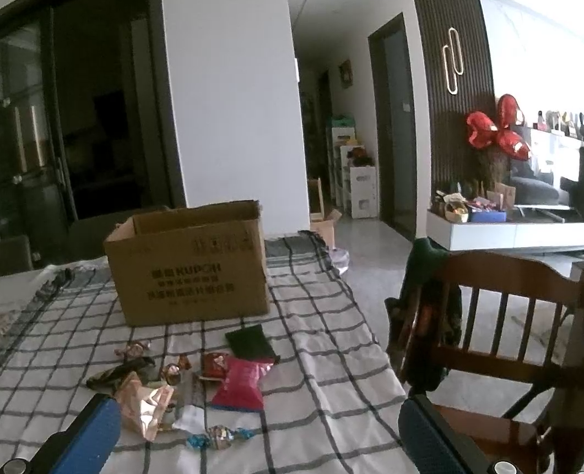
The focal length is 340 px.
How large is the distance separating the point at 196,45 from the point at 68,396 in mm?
1542

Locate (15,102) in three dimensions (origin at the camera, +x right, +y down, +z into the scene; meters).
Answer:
(-1.547, -0.887, 1.380)

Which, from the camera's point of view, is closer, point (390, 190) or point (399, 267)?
point (399, 267)

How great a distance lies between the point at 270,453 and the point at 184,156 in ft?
4.849

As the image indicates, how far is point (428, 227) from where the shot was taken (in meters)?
2.484

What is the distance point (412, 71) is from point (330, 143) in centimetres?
178.1

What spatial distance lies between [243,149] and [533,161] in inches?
99.42

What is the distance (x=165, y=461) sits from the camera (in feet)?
0.792

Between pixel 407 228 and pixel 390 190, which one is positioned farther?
pixel 390 190

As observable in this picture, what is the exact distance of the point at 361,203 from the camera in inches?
147.39

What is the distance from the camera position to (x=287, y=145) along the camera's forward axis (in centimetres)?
158.1

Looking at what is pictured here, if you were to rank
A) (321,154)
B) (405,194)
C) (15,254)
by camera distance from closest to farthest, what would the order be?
(15,254) → (405,194) → (321,154)

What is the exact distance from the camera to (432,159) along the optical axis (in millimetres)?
2428

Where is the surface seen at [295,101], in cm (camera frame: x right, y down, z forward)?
(2.5, -64.7, 152.2)

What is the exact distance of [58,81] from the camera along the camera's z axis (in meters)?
1.419

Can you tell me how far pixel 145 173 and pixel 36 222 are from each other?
2.498ft

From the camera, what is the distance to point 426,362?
551 mm

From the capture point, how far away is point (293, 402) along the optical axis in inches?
12.56

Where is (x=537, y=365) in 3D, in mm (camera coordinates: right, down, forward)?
(445, 200, 456)

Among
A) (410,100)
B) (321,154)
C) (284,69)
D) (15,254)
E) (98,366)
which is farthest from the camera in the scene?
(321,154)

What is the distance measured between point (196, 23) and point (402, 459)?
173.1cm

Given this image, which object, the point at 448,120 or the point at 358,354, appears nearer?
the point at 358,354

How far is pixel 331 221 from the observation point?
7.107 ft
